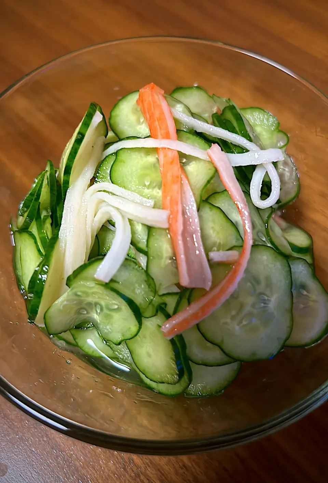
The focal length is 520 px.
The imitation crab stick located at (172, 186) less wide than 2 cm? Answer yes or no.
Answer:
yes
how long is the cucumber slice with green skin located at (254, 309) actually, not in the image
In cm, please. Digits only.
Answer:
3.9
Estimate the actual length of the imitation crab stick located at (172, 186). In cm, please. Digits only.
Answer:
7.5
